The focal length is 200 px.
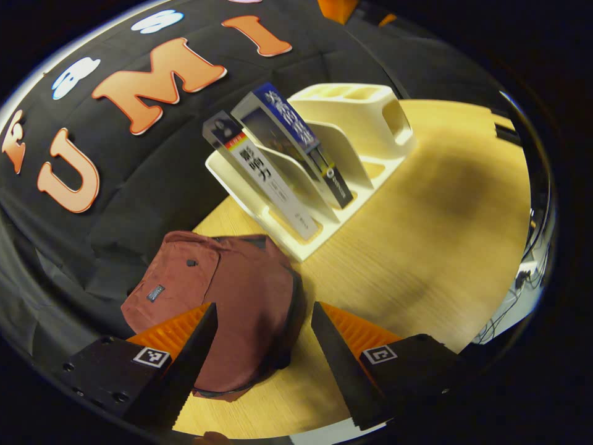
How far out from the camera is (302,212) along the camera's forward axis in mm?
295

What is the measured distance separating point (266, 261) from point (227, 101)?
1.855ft

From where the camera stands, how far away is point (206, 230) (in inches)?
22.99

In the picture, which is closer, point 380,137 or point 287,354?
point 287,354

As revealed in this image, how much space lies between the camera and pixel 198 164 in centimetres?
56.0

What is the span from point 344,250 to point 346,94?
339mm

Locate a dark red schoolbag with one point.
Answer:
(228, 303)

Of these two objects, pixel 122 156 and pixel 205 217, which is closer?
pixel 122 156

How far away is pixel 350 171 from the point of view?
310mm

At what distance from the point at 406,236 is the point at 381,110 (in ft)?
0.74

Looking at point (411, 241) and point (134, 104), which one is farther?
point (134, 104)

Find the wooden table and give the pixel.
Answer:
(438, 235)

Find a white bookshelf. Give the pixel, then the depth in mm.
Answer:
(351,130), 335 mm

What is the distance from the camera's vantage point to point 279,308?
0.723 feet

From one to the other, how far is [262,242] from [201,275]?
13.4cm

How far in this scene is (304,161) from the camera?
0.26m

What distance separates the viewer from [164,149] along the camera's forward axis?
0.47 metres

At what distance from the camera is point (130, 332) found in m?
0.45

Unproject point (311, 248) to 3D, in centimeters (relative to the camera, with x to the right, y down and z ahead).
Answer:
(2.2, 4.3, 29.3)

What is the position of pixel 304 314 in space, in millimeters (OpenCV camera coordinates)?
(15, 132, 226)
